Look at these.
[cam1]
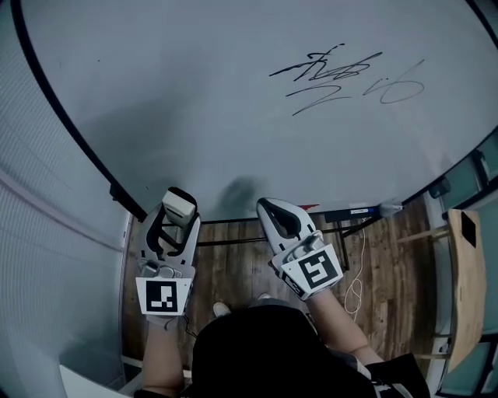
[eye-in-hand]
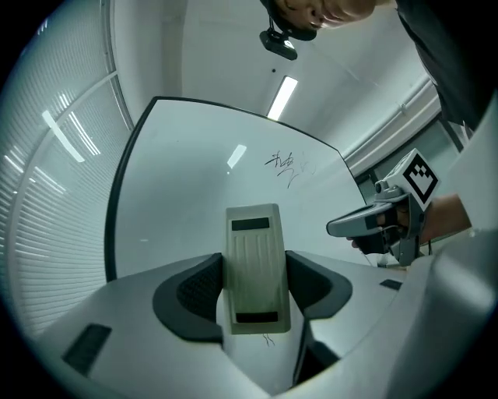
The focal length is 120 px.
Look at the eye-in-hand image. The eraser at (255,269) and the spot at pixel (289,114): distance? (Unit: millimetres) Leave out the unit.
2653
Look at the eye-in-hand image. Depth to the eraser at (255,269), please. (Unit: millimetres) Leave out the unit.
79
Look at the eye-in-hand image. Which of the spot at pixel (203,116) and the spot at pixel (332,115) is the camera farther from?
spot at pixel (332,115)
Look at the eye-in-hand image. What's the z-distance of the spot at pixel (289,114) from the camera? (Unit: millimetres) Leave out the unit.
1946
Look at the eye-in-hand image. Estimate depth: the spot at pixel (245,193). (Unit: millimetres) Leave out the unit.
252
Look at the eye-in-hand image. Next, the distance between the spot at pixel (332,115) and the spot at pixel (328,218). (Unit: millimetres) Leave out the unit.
2751
